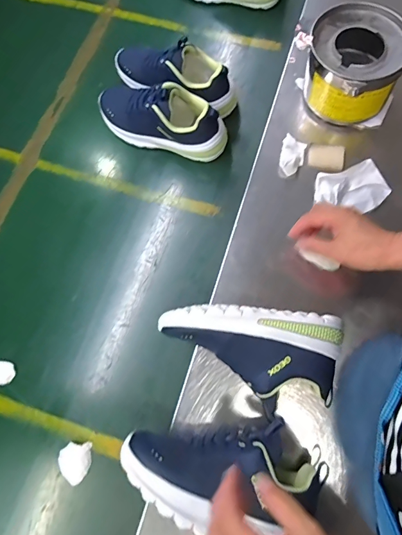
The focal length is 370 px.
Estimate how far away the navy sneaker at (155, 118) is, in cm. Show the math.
Edge pixels: (98, 101), (227, 132)
Physical span across the line of sight ≈ 21.0 cm
Span in pixels = √((227 − 98)² + (132 − 101)²) = 133 px
Depth = focal length × physical span / span in pixels = 370 × 21.0 / 133 = 58.4 cm
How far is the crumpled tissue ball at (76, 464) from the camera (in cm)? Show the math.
Edge pixels: (73, 441), (73, 486)
Physical span across the line of sight ≈ 5.8 cm
Span in pixels = 486 − 441 = 45 px
Depth = focal length × physical span / span in pixels = 370 × 5.8 / 45 = 47.7 cm
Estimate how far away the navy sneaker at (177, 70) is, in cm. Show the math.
Edge pixels: (114, 58), (237, 99)
Physical span across the line of sight ≈ 21.7 cm
Span in pixels = √((237 − 114)² + (99 − 58)²) = 130 px
Depth = focal length × physical span / span in pixels = 370 × 21.7 / 130 = 61.8 cm
